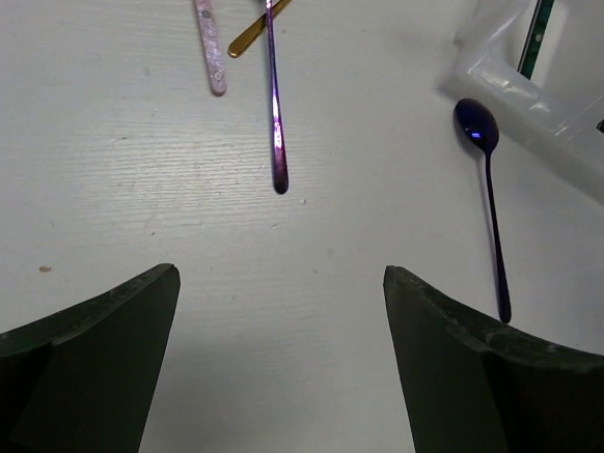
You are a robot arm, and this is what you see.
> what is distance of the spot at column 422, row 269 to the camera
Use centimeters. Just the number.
35.0
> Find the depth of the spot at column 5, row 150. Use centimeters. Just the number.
25.7
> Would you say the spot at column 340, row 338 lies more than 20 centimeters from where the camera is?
Yes.
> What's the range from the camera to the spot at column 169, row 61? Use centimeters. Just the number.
29.4
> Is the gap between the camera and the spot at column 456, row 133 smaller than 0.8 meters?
Yes.
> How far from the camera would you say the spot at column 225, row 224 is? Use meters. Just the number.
0.299
